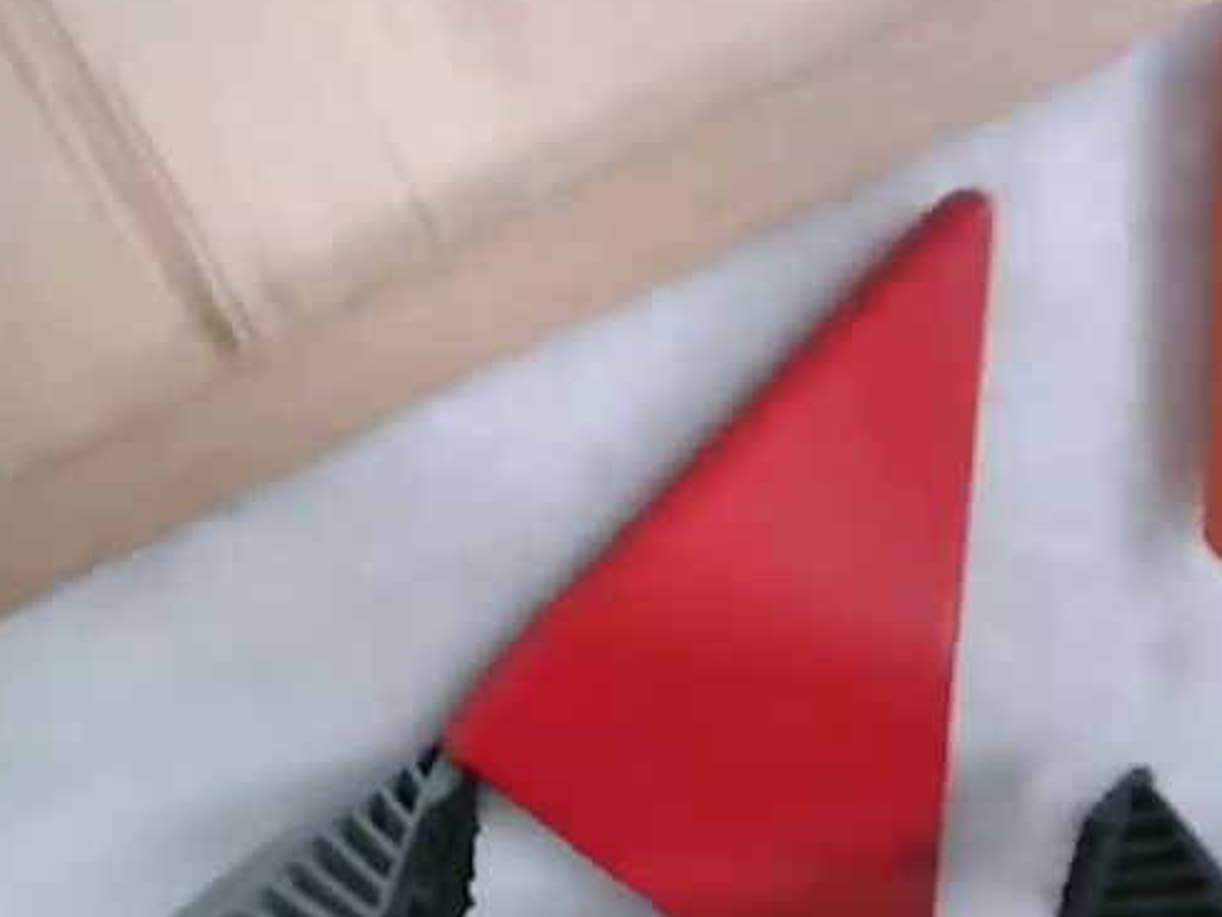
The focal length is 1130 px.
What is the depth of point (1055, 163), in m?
0.101
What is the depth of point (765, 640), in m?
0.114
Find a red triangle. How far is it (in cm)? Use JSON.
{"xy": [718, 713], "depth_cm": 11.7}
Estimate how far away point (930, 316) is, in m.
0.102
